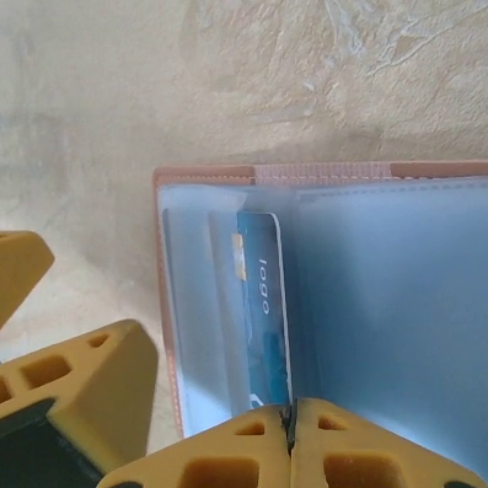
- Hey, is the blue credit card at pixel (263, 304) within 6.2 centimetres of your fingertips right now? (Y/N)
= Y
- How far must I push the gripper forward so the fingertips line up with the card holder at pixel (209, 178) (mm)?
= 76
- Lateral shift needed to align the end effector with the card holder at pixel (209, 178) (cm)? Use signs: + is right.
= -2.7
